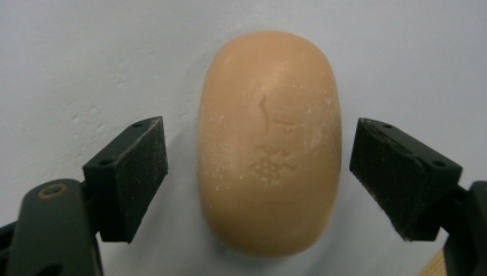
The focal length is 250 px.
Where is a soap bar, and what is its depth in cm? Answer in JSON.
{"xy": [269, 135], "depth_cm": 9.4}
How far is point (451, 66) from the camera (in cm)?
12.6
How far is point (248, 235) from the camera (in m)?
0.10
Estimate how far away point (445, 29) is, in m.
0.13
